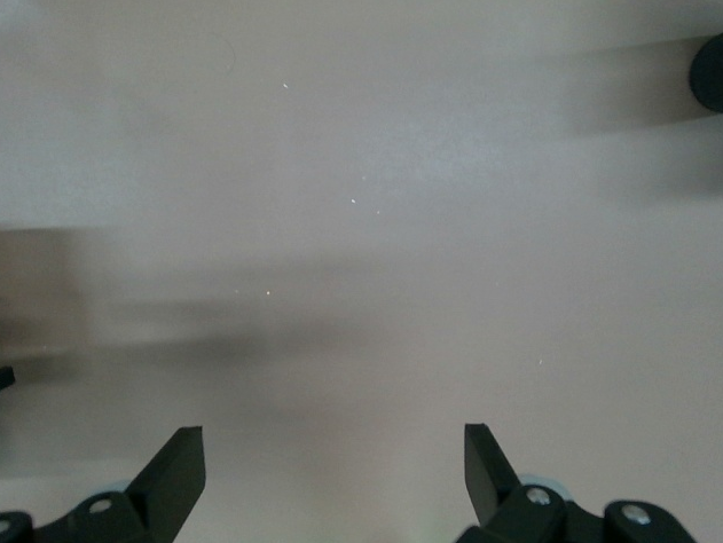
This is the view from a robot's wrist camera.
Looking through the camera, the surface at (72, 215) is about 24.2 in away.
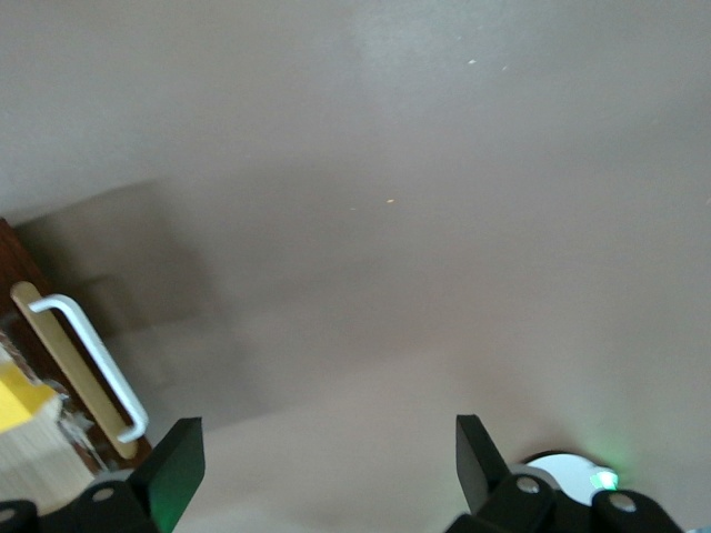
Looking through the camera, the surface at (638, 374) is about 24.0 in away.
